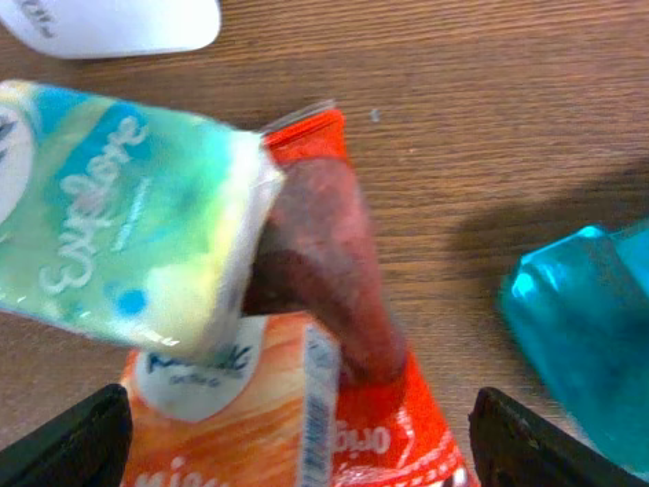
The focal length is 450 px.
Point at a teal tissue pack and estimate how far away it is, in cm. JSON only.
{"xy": [107, 193], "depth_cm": 9.6}
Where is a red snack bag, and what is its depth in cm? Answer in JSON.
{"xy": [316, 267], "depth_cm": 11.7}
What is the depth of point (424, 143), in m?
0.176
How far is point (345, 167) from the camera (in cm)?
13.5
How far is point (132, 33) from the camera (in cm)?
18.5
